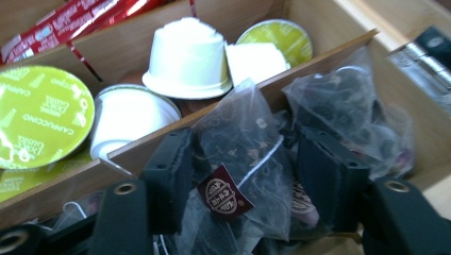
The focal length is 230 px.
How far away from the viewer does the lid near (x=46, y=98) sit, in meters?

Somewhere near 0.111 meters.

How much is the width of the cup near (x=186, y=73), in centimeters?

4.1 centimeters

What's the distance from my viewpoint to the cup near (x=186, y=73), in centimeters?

Its depth is about 11.9 centimeters.

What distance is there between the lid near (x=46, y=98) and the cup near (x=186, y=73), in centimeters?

Around 6.8 centimeters, point to point.

